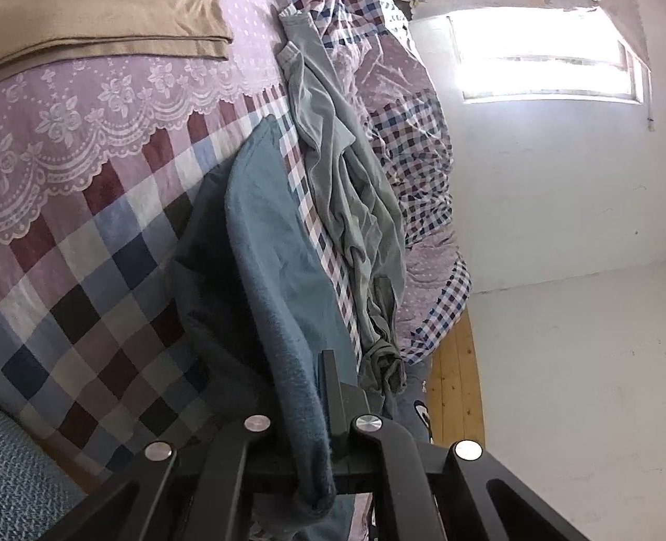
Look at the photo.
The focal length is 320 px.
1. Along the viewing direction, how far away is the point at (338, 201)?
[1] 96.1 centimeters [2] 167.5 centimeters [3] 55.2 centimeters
3
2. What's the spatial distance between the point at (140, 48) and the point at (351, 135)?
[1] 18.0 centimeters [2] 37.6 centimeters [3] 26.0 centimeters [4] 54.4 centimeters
4
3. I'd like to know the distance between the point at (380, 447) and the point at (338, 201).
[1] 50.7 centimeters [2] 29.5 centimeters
1
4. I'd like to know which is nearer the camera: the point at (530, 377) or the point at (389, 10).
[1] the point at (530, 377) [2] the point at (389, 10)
2
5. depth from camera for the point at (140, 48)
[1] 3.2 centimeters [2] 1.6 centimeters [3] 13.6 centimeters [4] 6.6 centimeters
3
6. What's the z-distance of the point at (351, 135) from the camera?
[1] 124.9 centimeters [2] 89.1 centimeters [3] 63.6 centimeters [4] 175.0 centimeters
3
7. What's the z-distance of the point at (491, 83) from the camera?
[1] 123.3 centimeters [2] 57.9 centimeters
1
